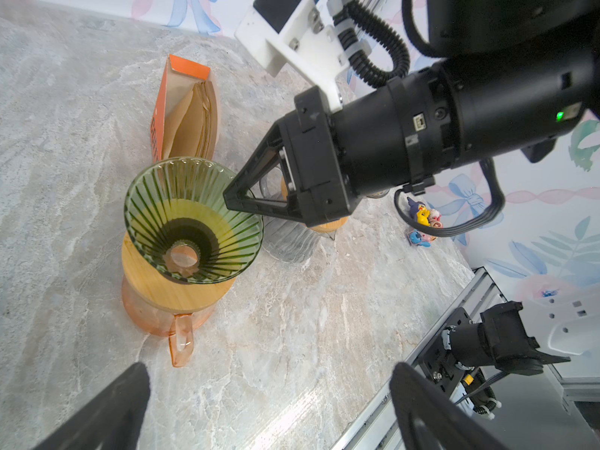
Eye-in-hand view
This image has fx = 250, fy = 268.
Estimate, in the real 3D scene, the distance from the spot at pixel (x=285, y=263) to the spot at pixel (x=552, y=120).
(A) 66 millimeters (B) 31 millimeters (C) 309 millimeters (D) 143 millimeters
(C) 309 millimeters

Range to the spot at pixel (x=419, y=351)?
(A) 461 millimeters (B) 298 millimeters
(A) 461 millimeters

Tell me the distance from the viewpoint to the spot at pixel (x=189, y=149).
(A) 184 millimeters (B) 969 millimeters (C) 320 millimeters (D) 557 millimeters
(C) 320 millimeters

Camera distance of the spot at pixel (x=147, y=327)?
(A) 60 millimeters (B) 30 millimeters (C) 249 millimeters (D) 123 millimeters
(C) 249 millimeters

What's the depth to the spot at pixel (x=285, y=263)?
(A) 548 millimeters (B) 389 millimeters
(B) 389 millimeters

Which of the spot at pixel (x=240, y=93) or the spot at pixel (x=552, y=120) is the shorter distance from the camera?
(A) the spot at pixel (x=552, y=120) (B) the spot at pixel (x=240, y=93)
(A) the spot at pixel (x=552, y=120)

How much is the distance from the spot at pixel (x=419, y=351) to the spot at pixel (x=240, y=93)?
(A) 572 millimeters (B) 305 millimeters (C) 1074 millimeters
(A) 572 millimeters

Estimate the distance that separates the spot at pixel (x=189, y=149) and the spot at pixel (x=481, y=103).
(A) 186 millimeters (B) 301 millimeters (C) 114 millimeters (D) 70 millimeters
(B) 301 millimeters

